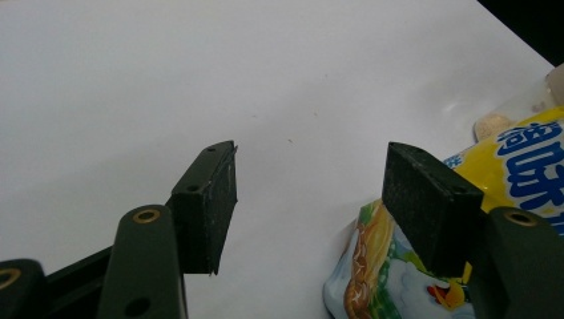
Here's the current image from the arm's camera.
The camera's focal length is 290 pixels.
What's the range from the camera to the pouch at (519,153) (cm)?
around 11.0 cm
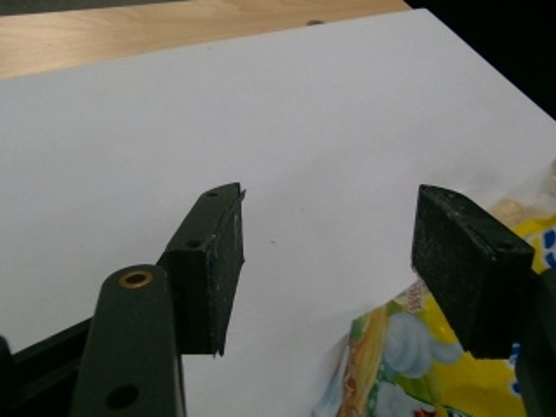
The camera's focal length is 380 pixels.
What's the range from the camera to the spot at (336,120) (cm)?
around 35.3 cm
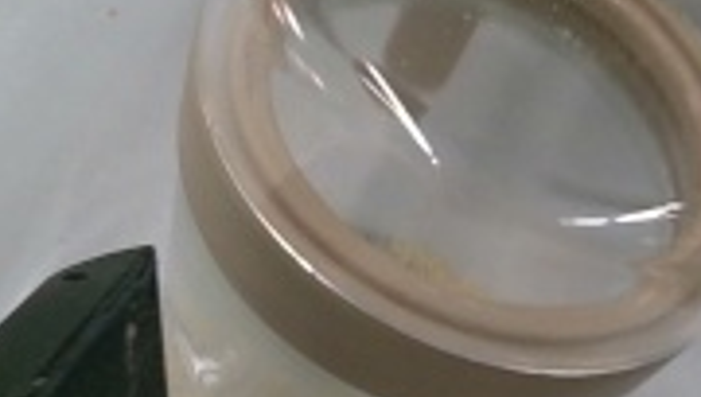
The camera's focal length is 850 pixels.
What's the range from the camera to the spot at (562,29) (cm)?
around 13.8 cm
